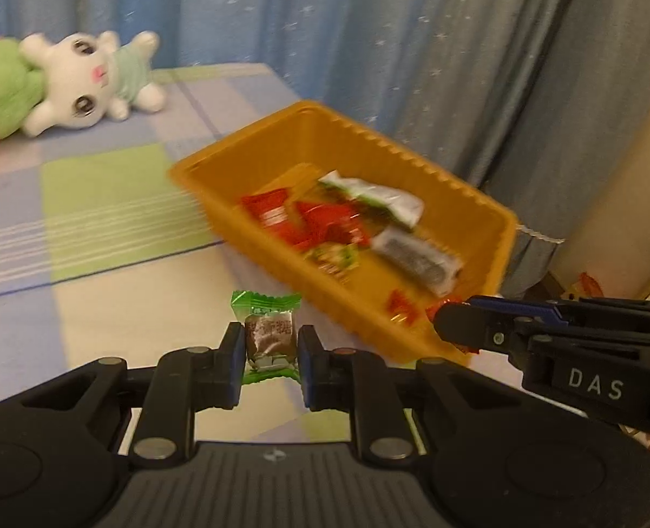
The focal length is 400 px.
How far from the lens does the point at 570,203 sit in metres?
1.12

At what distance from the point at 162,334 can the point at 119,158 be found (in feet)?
0.77

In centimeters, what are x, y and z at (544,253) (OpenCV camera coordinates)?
(78.2, -2.2, 128.7)

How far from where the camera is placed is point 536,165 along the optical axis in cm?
109.3

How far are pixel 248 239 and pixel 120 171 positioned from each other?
0.19 metres

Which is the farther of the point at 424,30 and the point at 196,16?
the point at 424,30

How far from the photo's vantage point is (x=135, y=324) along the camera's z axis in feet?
0.93

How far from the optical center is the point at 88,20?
0.49 m

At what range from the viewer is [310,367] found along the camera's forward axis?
106 mm

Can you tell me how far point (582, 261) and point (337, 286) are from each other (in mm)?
1451

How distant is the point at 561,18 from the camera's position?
2.907 feet

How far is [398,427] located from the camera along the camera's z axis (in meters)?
0.07

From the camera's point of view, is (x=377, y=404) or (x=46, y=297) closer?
(x=377, y=404)

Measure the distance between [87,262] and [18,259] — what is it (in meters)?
0.07

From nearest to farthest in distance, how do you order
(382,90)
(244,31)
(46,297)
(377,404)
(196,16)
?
(377,404) < (46,297) < (196,16) < (244,31) < (382,90)

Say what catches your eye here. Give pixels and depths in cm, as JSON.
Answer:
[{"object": "green-wrapped candy", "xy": [268, 331], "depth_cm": 14.6}, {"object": "checked tablecloth", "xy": [14, 228], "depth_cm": 29.9}, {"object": "orange tray", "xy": [458, 185], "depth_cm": 39.4}]

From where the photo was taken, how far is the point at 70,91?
0.37m

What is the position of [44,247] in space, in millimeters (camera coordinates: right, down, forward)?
(-248, -11, 297)
